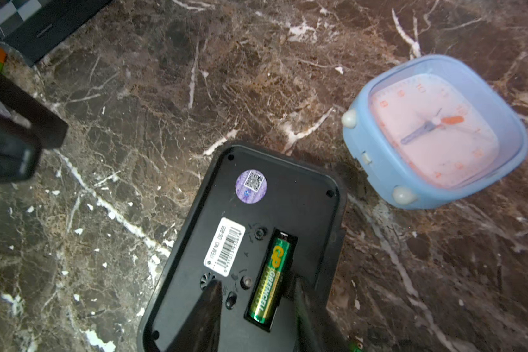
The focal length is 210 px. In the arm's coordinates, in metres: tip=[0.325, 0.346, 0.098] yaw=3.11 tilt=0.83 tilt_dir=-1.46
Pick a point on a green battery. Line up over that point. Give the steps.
Green battery: pixel (270, 278)
Going straight down, the gripper lands at: (267, 278)
Offset right in the picture ≈ 0.002 m
Offset up in the picture ≈ 0.000 m
Picture right, in the arm's axes = (cos(yaw), sin(yaw)) = (cos(3.11), sin(3.11)) = (-1.000, 0.032)
Picture up, in the arm's axes = (-sin(yaw), cos(yaw)) = (-0.032, -1.000)
Move = offset right × picture right + offset up × picture up = 0.002 × (-1.000, 0.032) + 0.000 × (-0.032, -1.000) = (-0.002, 0.000) m
New position = tip + move = (0.325, 0.346) + (-0.002, 0.000) = (0.323, 0.346) m
Distance to move = √((-0.002)² + 0.000²) = 0.002 m
Lined up before the move (within 0.02 m)? 0.002 < 0.02, so yes
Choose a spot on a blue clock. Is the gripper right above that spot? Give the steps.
Blue clock: pixel (432, 129)
Going straight down, the gripper lands at: (267, 278)
Offset right in the picture ≈ 0.113 m
Offset up in the picture ≈ 0.088 m
Picture right, in the arm's axes = (cos(yaw), sin(yaw)) = (cos(3.11), sin(3.11)) = (-1.000, 0.032)
Picture up, in the arm's axes = (-sin(yaw), cos(yaw)) = (-0.032, -1.000)
Move = offset right × picture right + offset up × picture up = 0.113 × (-1.000, 0.032) + 0.088 × (-0.032, -1.000) = (-0.116, -0.084) m
New position = tip + move = (0.325, 0.346) + (-0.116, -0.084) = (0.209, 0.262) m
Distance to move = √((-0.116)² + (-0.084)²) = 0.143 m
Lined up (within 0.02 m)? 0.143 ≥ 0.02, so no
